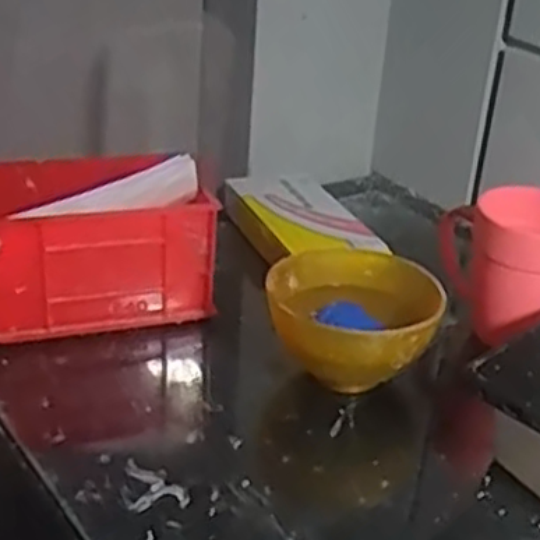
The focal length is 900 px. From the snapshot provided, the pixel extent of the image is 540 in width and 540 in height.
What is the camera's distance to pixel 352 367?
521 mm

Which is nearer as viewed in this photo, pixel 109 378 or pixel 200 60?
pixel 109 378

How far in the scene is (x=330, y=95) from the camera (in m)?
0.84

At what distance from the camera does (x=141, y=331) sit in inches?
23.76

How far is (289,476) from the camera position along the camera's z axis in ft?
1.62

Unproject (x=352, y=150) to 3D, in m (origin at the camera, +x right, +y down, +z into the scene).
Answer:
(0.080, -0.116, 0.874)

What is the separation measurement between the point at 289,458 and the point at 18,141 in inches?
16.71

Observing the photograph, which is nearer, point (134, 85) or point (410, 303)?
point (410, 303)

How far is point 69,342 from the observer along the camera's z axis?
588 mm

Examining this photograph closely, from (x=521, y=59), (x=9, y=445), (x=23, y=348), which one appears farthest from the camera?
(x=521, y=59)

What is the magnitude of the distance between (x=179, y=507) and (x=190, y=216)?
0.20 m

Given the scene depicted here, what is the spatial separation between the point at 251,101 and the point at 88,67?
0.14m

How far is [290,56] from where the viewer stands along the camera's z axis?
789 millimetres

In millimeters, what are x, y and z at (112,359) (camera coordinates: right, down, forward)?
(-100, 57, 581)

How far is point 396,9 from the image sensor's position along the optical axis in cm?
81.9

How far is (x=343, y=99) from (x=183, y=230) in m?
0.32

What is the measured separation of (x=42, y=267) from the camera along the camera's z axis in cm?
55.7

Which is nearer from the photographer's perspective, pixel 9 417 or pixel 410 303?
pixel 9 417

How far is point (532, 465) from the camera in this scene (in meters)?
0.47

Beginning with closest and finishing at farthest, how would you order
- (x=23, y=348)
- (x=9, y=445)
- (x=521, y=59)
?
(x=9, y=445) < (x=23, y=348) < (x=521, y=59)

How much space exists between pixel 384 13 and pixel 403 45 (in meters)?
0.03

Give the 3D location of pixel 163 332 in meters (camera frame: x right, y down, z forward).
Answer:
(-0.070, 0.042, 0.611)

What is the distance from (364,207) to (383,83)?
0.421ft
